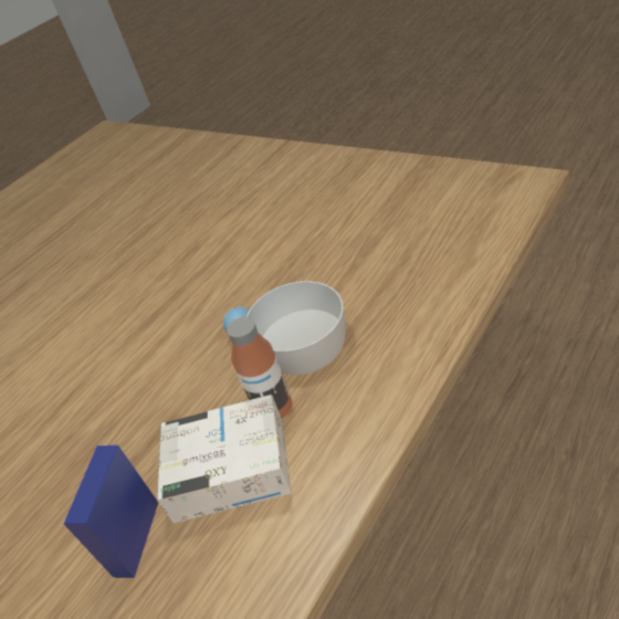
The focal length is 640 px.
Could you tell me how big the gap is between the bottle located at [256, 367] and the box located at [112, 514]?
14.1 cm
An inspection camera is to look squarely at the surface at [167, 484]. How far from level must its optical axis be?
90°
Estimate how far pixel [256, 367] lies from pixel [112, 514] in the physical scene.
19.9 cm
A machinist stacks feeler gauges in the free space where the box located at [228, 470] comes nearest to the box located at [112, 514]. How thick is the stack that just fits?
1.7 cm
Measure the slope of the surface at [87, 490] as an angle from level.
0°
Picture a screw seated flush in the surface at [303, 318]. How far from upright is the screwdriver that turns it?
0°
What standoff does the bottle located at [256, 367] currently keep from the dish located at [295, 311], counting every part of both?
1.8 cm
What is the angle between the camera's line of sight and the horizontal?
41°
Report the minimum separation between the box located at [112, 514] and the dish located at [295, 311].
19.8 cm
